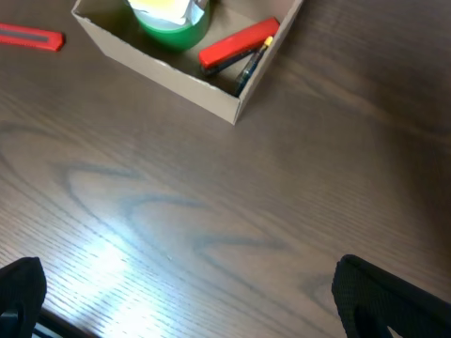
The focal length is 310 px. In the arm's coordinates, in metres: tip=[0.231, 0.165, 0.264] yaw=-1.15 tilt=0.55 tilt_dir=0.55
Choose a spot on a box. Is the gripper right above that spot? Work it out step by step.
Box: pixel (105, 17)
Spot straight below the gripper: (205, 222)
Gap right in the image ≈ -0.113 m
Gap up in the image ≈ 0.233 m
Image right, in the arm's axes = (cos(yaw), sin(yaw)) = (cos(-1.15), sin(-1.15)) = (0.408, -0.913)
Image up, in the arm's axes = (-sin(yaw), cos(yaw)) = (0.913, 0.408)
Move = gap right * image right + gap up * image up = -0.113 * (0.408, -0.913) + 0.233 * (0.913, 0.408) = (0.167, 0.198) m
Target = tip + move = (0.231, 0.165) + (0.167, 0.198) = (0.398, 0.363) m
Distance to move = sqrt(0.167^2 + 0.198^2) = 0.259 m
Lined up (within 0.02 m)? 0.259 >= 0.02, so no
